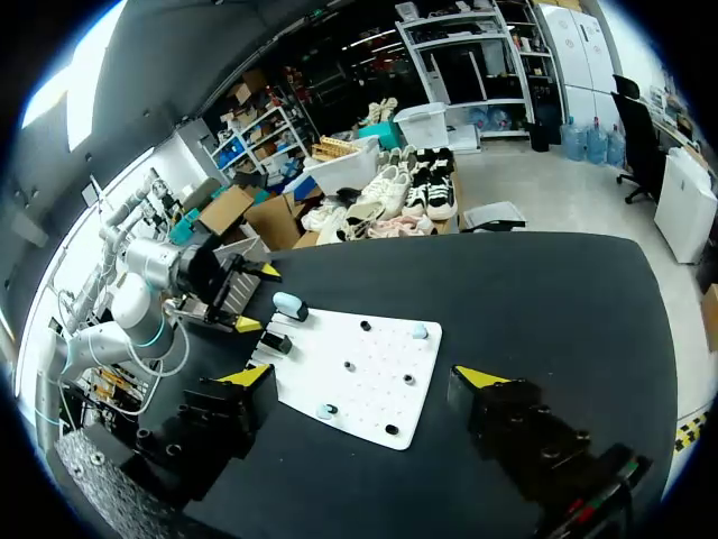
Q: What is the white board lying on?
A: A dark table
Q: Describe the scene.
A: A dark work surface holds a white board with small black and pale blue items on it, and black gripper jaws with yellow tips reach in from the near side. A white robot arm stands on the left. Behind the table are many shoes, boxes and bins, with shelving and large water bottles farther back.
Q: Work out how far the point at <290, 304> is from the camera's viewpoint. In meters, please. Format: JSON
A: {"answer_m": 0.34}
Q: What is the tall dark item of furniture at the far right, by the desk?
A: An office chair
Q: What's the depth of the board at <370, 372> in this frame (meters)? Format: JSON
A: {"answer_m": 0.27}
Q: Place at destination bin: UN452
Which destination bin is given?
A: The destination bin is UN452.
